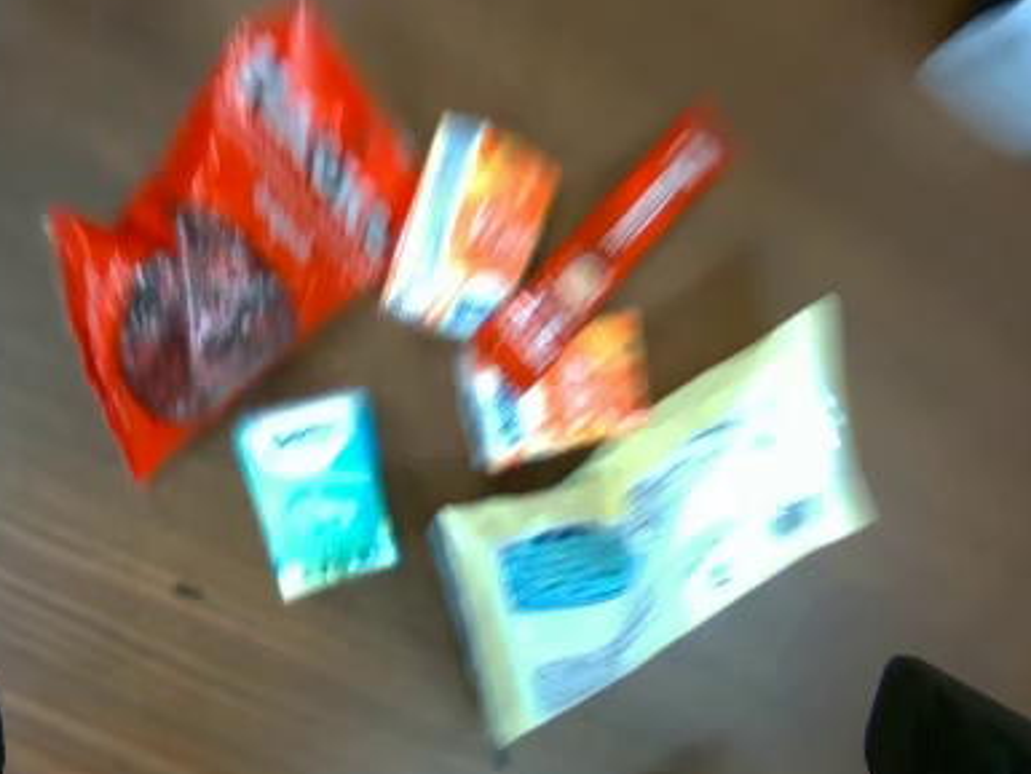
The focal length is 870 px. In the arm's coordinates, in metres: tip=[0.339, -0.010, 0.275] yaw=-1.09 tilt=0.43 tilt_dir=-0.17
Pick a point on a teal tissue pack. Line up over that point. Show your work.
Teal tissue pack: pixel (306, 440)
Spot straight below the gripper: (251, 401)
Offset right in the image ≈ 0.019 m
Offset up in the image ≈ -0.013 m
Image right, in the arm's axes = (cos(yaw), sin(yaw)) = (cos(-1.09), sin(-1.09)) = (0.462, -0.887)
Image up, in the arm's axes = (-sin(yaw), cos(yaw)) = (0.887, 0.462)
Move = offset right · image right + offset up · image up = 0.019 · (0.462, -0.887) + (-0.013) · (0.887, 0.462) = (-0.003, -0.023) m
Goal = tip + move = (0.339, -0.010) + (-0.003, -0.023) = (0.336, -0.033) m
Distance to move = √((-0.003)² + (-0.023)²) = 0.023 m
Lined up to begin with (within 0.02 m)? 0.023 ≥ 0.02, so no
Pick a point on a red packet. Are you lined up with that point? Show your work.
Red packet: pixel (526, 333)
Spot straight below the gripper: (251, 401)
Offset right in the image ≈ 0.108 m
Offset up in the image ≈ 0.029 m
Image right, in the arm's axes = (cos(yaw), sin(yaw)) = (cos(-1.09), sin(-1.09)) = (0.462, -0.887)
Image up, in the arm's axes = (-sin(yaw), cos(yaw)) = (0.887, 0.462)
Move = offset right · image right + offset up · image up = 0.108 · (0.462, -0.887) + 0.029 · (0.887, 0.462) = (0.076, -0.082) m
Goal = tip + move = (0.339, -0.010) + (0.076, -0.082) = (0.415, -0.092) m
Distance to move = √(0.076² + (-0.082)²) = 0.112 m
Lined up (within 0.02 m)? 0.112 ≥ 0.02, so no
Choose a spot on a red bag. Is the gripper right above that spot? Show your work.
Red bag: pixel (247, 247)
Spot straight below the gripper: (251, 401)
Offset right in the image ≈ -0.005 m
Offset up in the image ≈ 0.060 m
Image right, in the arm's axes = (cos(yaw), sin(yaw)) = (cos(-1.09), sin(-1.09)) = (0.462, -0.887)
Image up, in the arm's axes = (-sin(yaw), cos(yaw)) = (0.887, 0.462)
Move = offset right · image right + offset up · image up = -0.005 · (0.462, -0.887) + 0.060 · (0.887, 0.462) = (0.051, 0.032) m
Goal = tip + move = (0.339, -0.010) + (0.051, 0.032) = (0.390, 0.022) m
Distance to move = √(0.051² + 0.032²) = 0.060 m
Lined up (within 0.02 m)? 0.060 ≥ 0.02, so no
